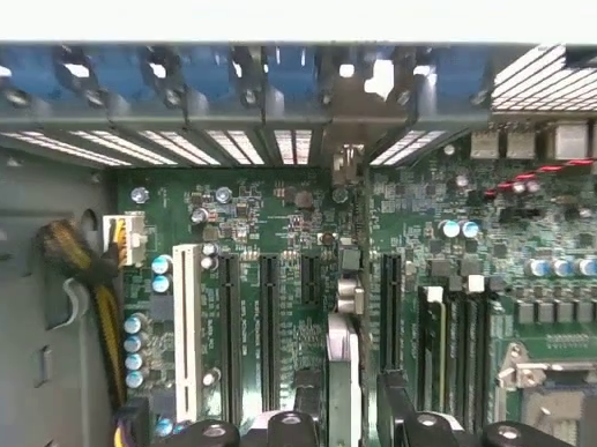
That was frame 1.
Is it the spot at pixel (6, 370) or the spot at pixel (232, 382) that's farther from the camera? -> the spot at pixel (232, 382)
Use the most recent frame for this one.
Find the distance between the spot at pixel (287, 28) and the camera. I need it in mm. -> around 81 mm
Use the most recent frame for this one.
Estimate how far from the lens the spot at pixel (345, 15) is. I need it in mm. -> around 81 mm
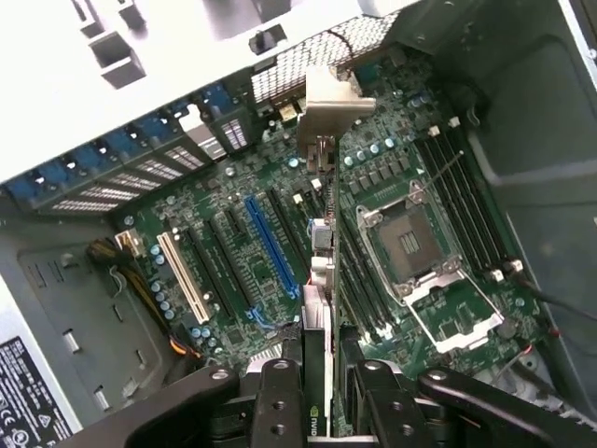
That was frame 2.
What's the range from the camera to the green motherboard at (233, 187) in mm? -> around 331 mm
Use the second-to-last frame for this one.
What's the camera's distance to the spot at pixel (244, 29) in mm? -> around 81 mm
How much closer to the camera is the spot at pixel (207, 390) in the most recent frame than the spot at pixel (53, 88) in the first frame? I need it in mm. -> 21 mm
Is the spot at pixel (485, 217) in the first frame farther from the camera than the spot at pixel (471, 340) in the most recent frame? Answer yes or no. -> no
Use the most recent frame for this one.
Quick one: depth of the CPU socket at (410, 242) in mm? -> around 340 mm
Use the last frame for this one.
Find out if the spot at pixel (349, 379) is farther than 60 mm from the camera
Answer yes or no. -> yes
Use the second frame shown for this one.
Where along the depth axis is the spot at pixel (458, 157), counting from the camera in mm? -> around 337 mm
